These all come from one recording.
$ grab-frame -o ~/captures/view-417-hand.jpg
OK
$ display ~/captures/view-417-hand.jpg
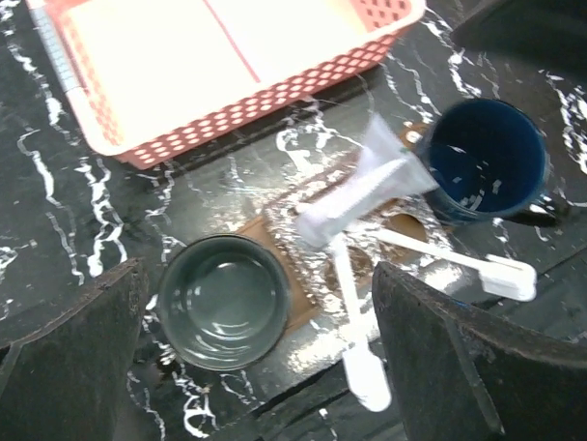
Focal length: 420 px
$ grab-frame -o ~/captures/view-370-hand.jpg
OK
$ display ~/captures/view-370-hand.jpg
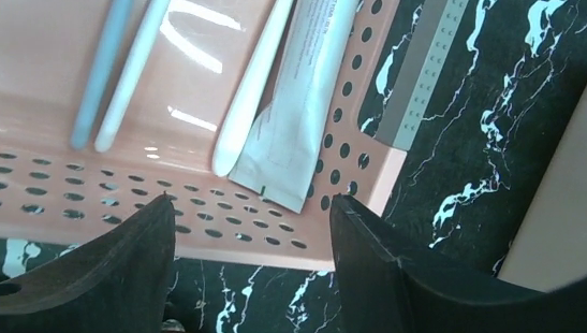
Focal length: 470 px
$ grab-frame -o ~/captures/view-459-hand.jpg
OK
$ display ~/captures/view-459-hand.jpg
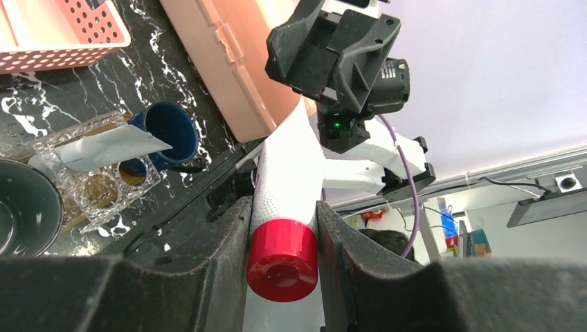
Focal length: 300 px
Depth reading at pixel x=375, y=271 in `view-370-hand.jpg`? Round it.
10 centimeters.

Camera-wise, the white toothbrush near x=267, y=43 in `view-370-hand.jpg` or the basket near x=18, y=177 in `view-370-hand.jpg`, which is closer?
The basket.

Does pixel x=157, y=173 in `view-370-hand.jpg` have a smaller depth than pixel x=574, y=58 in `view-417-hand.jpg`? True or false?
False.

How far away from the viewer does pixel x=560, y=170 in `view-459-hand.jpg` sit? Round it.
68 centimeters.

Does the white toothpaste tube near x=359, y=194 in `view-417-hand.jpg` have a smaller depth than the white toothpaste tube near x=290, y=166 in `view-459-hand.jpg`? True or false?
False.

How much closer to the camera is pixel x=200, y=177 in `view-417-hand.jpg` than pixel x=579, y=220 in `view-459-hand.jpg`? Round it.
222 centimeters.

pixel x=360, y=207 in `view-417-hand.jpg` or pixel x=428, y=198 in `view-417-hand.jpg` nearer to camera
Pixel x=360, y=207 in `view-417-hand.jpg`.

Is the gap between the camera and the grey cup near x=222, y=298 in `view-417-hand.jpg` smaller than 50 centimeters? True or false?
True.

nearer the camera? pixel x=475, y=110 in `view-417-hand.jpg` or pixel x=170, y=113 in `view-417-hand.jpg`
Pixel x=475, y=110 in `view-417-hand.jpg`.

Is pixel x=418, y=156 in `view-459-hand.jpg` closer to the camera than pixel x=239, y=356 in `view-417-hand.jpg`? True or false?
False.

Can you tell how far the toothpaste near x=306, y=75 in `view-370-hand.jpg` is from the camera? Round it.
24 centimeters.

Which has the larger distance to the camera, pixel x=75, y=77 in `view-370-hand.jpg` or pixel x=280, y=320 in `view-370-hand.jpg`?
Pixel x=280, y=320 in `view-370-hand.jpg`.

